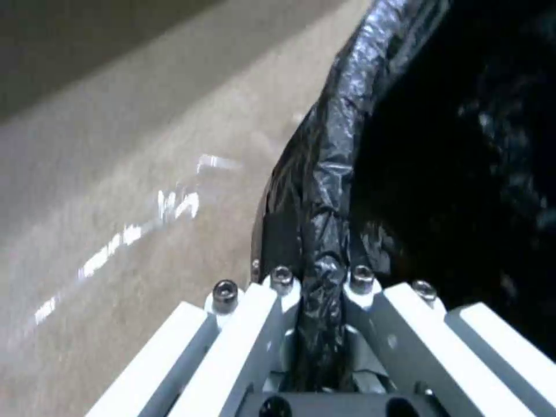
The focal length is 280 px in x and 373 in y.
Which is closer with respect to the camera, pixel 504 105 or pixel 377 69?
pixel 377 69

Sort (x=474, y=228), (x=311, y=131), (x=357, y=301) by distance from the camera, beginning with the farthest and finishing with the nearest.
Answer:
(x=474, y=228) > (x=311, y=131) > (x=357, y=301)

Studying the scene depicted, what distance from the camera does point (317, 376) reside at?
0.293 ft

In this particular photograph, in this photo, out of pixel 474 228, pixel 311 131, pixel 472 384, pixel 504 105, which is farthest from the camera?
pixel 474 228

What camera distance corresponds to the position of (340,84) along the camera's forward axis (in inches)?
4.52

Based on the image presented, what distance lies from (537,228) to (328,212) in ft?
0.572

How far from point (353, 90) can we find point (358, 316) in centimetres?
6.7

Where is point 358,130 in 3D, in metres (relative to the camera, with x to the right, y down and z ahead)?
(0.032, -0.023, 0.111)

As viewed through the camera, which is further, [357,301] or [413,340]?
[357,301]

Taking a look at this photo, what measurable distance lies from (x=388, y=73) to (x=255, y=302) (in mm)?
100

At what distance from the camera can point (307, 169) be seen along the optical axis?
110 millimetres

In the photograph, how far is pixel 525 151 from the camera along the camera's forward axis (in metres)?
0.181

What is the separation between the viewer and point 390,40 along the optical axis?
12.6cm

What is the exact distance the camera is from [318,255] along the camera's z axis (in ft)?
0.309

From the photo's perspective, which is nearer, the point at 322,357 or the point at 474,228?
the point at 322,357

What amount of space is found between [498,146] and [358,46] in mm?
135

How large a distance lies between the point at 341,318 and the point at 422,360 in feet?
0.097

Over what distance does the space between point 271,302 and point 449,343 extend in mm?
43

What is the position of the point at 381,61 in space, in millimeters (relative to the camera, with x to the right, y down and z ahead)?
(45, -48, 122)

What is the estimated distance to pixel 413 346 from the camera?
6.7cm

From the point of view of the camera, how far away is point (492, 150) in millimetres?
192

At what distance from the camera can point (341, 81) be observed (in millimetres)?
116

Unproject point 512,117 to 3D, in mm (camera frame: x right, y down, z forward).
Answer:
(152, -44, 181)
